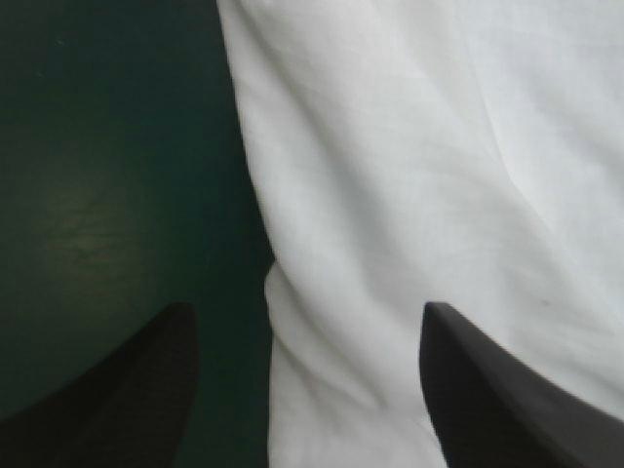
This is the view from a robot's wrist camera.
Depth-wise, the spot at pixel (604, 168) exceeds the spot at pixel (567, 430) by 4.6 inches.
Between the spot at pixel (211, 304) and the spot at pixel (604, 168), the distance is 6.2 inches.
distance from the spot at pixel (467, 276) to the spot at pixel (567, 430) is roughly 4.5 inches
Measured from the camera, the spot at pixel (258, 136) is 6.7 inches away.
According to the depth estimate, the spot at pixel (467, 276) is 7.0 inches from the camera.
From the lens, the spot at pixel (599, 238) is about 7.5 inches away.
